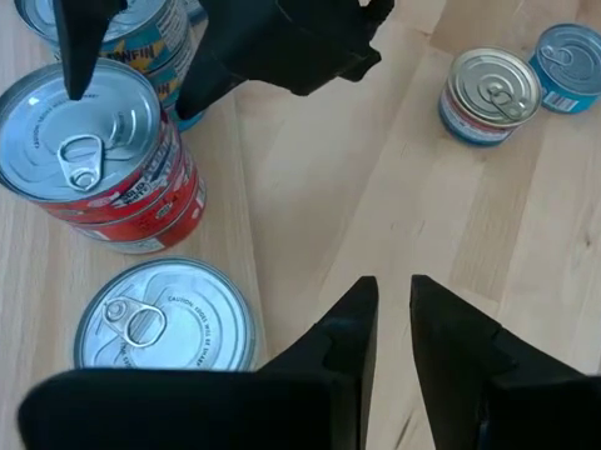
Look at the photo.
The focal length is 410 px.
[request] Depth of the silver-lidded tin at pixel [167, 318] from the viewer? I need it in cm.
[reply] ~21.3 centimeters
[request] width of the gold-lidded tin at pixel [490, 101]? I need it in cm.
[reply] ~8.1 centimeters
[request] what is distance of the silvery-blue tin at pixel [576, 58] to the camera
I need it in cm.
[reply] ~39.3 centimeters
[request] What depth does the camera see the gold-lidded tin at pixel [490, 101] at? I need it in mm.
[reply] ~356 millimeters
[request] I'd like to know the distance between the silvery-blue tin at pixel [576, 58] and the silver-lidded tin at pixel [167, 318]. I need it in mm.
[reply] ~424 millimeters
